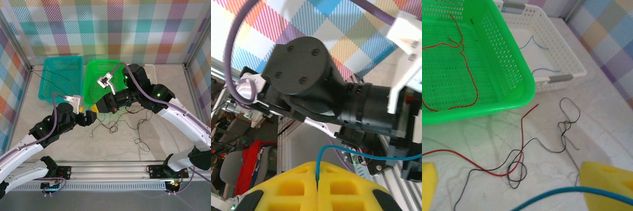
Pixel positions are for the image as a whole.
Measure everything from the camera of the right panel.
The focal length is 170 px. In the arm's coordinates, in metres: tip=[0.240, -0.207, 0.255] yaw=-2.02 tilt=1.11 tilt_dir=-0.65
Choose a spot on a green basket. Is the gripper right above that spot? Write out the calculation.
Green basket: at (500, 57)
Going straight down, the gripper lands at: (453, 209)
Offset right in the image ~ 0.051 m
Offset up in the image ~ 0.312 m
Image right, in the arm's axes = (cos(yaw), sin(yaw)) = (cos(-2.02), sin(-2.02)) = (-0.434, -0.901)
Image up, in the arm's axes = (-sin(yaw), cos(yaw)) = (0.901, -0.434)
Move = offset right * image right + offset up * image up = 0.051 * (-0.434, -0.901) + 0.312 * (0.901, -0.434) = (0.259, -0.181) m
Target = tip + move = (0.240, -0.207) + (0.259, -0.181) = (0.499, -0.388) m
Distance to move = sqrt(0.259**2 + (-0.181)**2) = 0.316 m
Lined up (within 0.02 m)? 0.316 >= 0.02, so no
